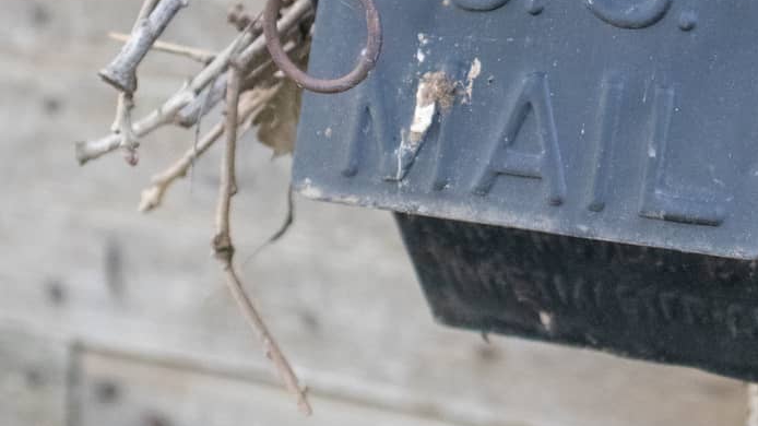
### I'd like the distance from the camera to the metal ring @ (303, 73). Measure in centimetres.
71.8 centimeters

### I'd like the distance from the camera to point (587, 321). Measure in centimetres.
81.8 centimeters

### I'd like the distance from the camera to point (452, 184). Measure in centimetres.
73.0 centimeters

